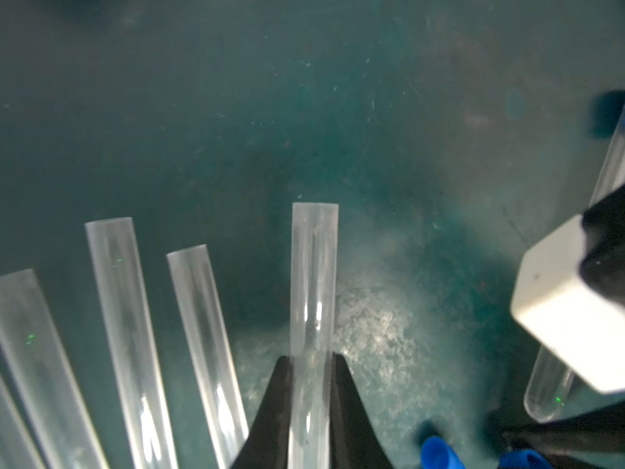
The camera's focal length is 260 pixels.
<question>how far between pixel (237, 189) and pixel (495, 59)
1: 73 millimetres
2: 130 millimetres</question>
<answer>2</answer>
<question>what depth is pixel (32, 310) at
1: 108 millimetres
2: 163 millimetres</question>
<answer>1</answer>
<question>How much distance separates the camera from pixel (495, 59)?
1: 57 millimetres
2: 120 millimetres</question>
<answer>2</answer>
